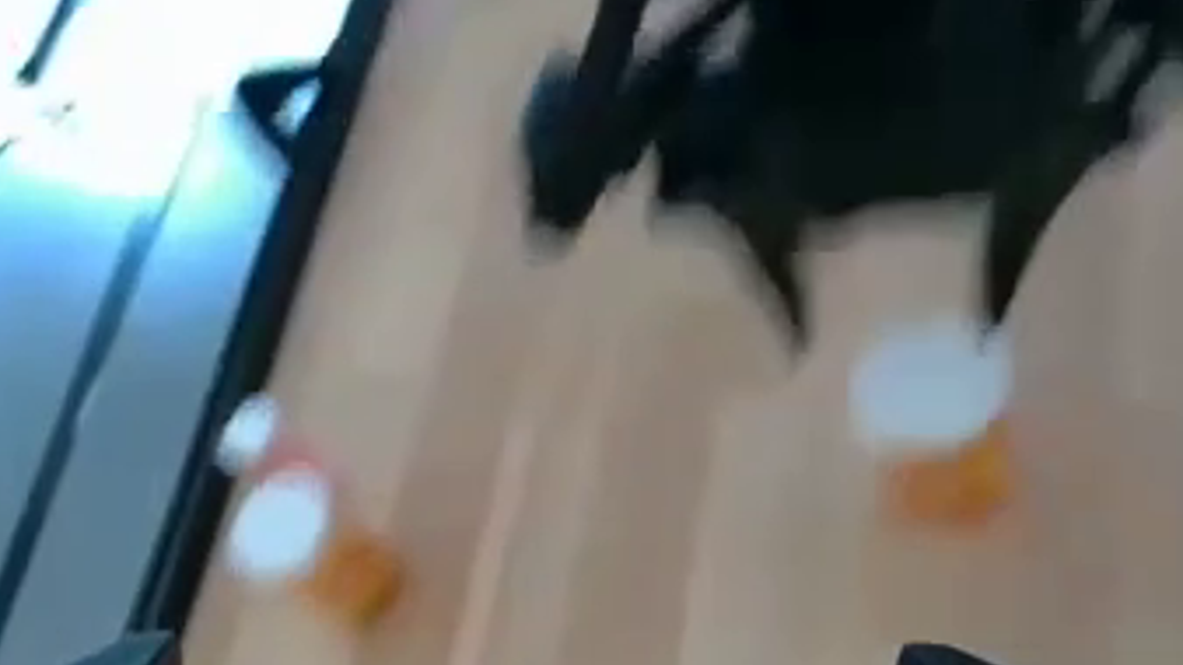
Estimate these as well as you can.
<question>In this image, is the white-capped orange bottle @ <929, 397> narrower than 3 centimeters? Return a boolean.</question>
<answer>false</answer>
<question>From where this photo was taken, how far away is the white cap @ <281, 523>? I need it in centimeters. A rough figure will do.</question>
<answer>45 centimeters</answer>
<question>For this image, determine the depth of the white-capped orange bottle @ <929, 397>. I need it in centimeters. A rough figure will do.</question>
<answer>34 centimeters</answer>
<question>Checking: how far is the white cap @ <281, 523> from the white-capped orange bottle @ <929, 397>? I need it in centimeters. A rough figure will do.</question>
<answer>24 centimeters</answer>
